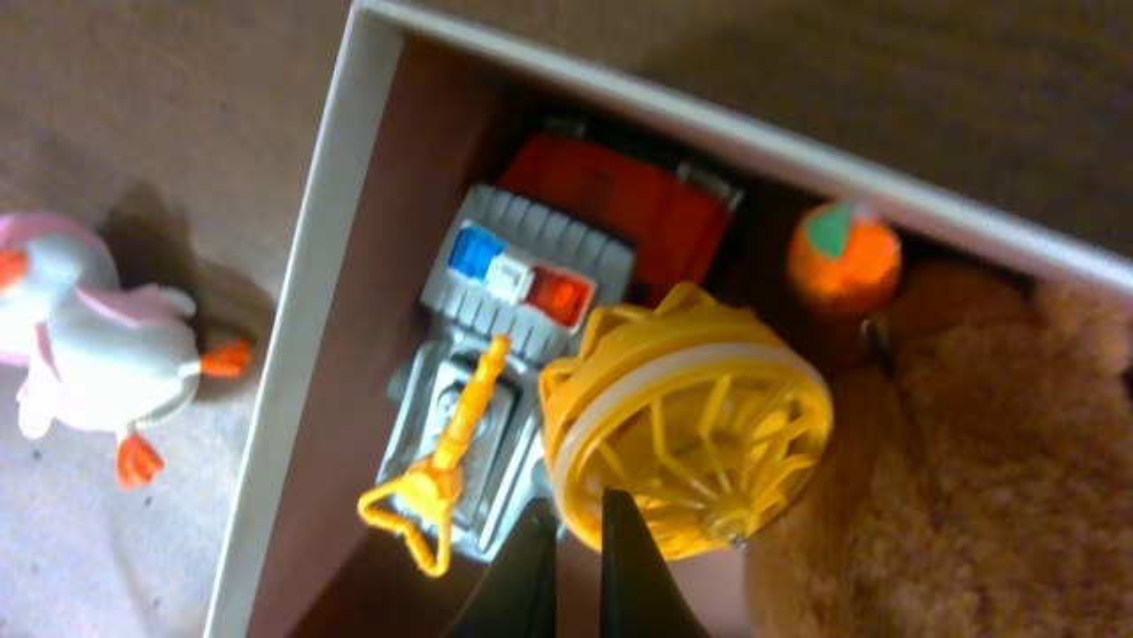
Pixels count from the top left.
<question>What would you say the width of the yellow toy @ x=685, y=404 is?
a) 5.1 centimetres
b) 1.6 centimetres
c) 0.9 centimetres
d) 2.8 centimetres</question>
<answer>a</answer>
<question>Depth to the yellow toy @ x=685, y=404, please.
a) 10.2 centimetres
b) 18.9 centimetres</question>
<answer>a</answer>
